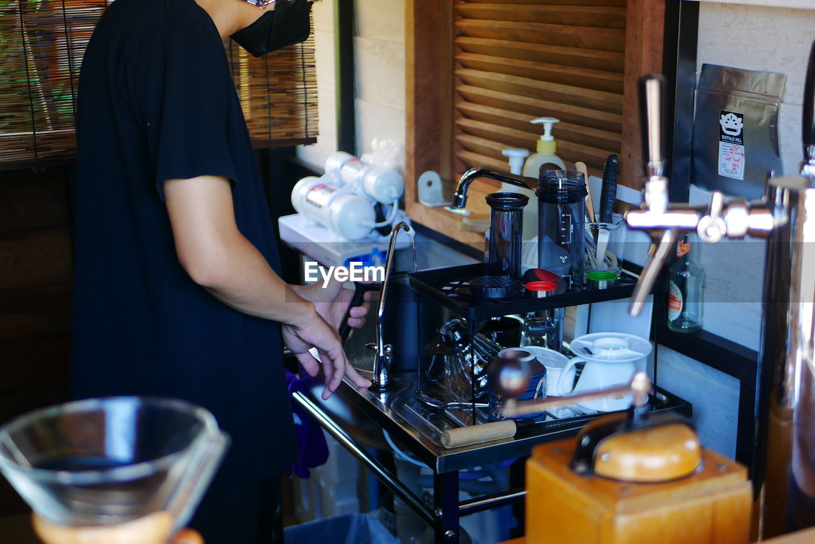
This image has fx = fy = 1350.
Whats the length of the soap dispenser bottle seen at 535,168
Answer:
0.22 meters
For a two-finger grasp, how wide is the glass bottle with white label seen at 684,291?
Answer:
0.05 meters
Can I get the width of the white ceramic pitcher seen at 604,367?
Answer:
0.13 meters
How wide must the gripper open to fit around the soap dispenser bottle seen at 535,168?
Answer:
0.07 meters
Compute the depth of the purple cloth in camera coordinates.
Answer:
2.57 meters
